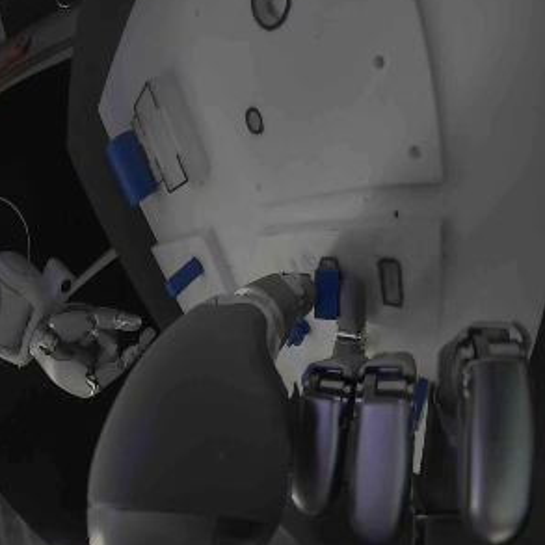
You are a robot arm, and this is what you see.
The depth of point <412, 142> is 0.086 m.
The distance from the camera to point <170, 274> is 0.306 m.
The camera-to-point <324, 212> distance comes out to 0.140 m.
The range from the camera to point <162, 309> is 0.489 m.
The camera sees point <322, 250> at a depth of 0.142 m.
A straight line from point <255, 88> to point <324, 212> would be 0.065 m long.
